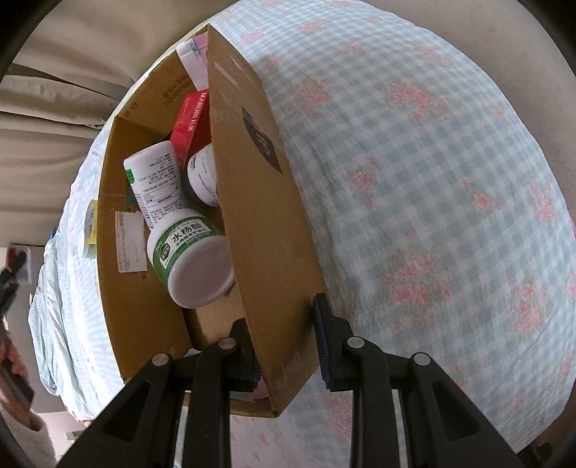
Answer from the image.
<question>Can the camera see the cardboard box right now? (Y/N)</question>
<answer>Y.</answer>
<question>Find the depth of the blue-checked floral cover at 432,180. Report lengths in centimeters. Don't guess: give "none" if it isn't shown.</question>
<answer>16.0 cm.</answer>
